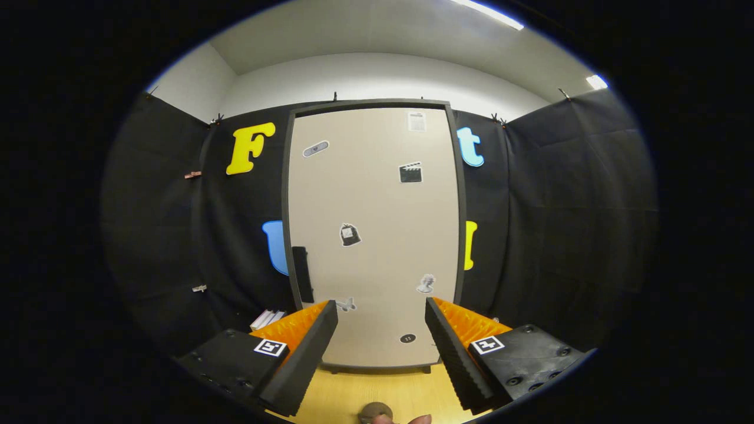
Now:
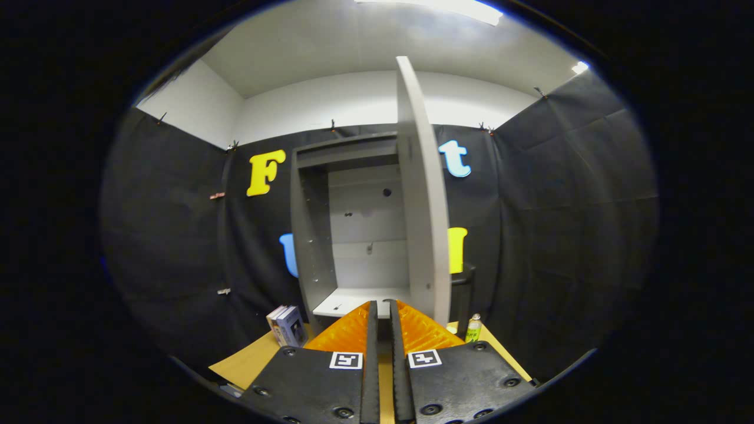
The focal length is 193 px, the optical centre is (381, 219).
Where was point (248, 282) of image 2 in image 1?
[225, 278]
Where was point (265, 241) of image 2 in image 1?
[245, 229]
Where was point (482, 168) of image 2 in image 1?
[495, 160]
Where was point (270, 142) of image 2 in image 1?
[259, 114]
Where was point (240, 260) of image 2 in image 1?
[216, 252]
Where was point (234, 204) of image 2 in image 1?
[211, 184]
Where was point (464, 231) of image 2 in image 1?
[474, 225]
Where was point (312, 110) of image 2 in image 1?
[311, 84]
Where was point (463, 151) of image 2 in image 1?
[476, 139]
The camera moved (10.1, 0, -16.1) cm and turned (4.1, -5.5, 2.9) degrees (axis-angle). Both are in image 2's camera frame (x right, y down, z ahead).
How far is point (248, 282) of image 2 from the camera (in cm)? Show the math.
In image 1: (225, 278)
Lens distortion: too large to triangulate
Depth by eye ~ 94.8 cm
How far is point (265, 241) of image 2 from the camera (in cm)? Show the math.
In image 1: (245, 229)
Lens distortion: too large to triangulate
Depth by eye ~ 99.1 cm
